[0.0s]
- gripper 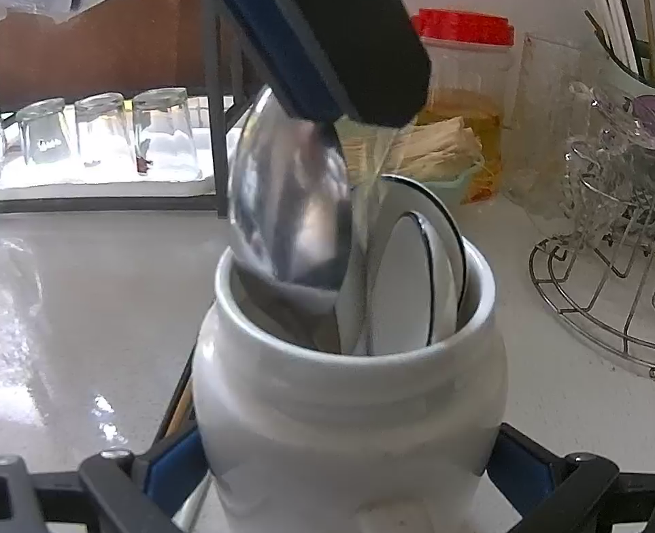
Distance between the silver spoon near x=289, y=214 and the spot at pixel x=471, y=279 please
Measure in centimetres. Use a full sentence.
Measured point to point, the silver spoon near x=289, y=214 and the spot at pixel x=471, y=279 are 4.3 cm apart.
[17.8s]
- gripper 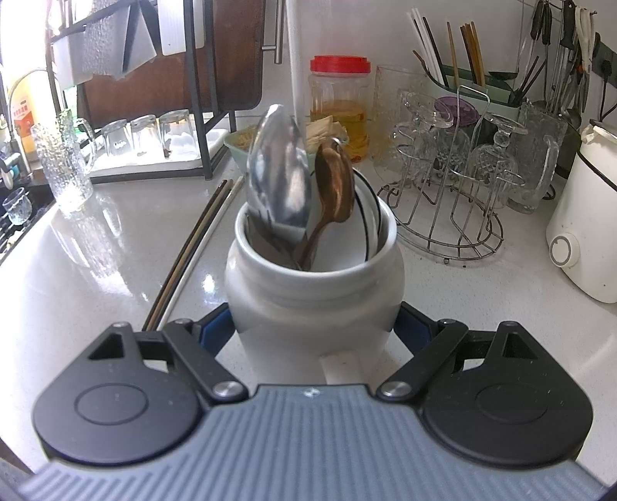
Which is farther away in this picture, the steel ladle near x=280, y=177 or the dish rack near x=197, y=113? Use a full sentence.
Measured from the camera, the farther of the steel ladle near x=280, y=177 and the dish rack near x=197, y=113 is the dish rack.
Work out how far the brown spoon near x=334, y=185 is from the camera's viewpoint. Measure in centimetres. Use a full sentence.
As far as I can tell, the brown spoon near x=334, y=185 is 9.6 cm from the camera.
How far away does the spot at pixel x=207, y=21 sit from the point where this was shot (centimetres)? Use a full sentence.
From where the picture was taken, the spot at pixel x=207, y=21 is about 31.0 cm away.
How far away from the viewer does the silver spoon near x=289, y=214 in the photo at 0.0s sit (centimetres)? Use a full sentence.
The camera is separated from the silver spoon near x=289, y=214 in the photo at 0.0s by 9.5 cm.
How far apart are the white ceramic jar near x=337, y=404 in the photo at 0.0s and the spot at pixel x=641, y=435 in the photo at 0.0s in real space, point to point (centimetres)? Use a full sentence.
The 3D distance between the white ceramic jar near x=337, y=404 in the photo at 0.0s and the spot at pixel x=641, y=435 in the photo at 0.0s comes to 22.5 cm.
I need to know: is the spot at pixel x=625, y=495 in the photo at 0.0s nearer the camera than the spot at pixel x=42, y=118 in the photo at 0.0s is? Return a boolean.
True
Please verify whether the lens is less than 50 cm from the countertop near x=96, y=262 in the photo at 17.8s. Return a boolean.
True
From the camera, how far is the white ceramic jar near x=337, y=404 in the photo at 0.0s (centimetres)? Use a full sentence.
Seen from the camera, the white ceramic jar near x=337, y=404 in the photo at 0.0s lies at a depth of 8.5 cm.
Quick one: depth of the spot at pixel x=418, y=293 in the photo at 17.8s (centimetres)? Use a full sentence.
In camera coordinates, the spot at pixel x=418, y=293 in the photo at 17.8s has a depth of 24.5 cm.
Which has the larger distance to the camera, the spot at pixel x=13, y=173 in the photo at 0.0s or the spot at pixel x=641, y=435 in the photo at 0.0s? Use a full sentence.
Comparing the spot at pixel x=13, y=173 in the photo at 0.0s with the spot at pixel x=641, y=435 in the photo at 0.0s, the object at greater depth is the spot at pixel x=13, y=173 in the photo at 0.0s.
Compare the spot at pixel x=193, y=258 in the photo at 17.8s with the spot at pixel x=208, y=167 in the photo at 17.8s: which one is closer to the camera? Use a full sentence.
Measured from the camera, the closer of the spot at pixel x=193, y=258 in the photo at 17.8s and the spot at pixel x=208, y=167 in the photo at 17.8s is the spot at pixel x=193, y=258 in the photo at 17.8s.
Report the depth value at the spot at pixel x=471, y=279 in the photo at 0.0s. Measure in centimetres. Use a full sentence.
The range from the camera to the spot at pixel x=471, y=279 in the photo at 0.0s is 10.8 cm.
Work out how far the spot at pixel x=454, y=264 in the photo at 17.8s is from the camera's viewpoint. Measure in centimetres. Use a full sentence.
The z-distance from the camera to the spot at pixel x=454, y=264 in the photo at 17.8s is 27.4 cm.
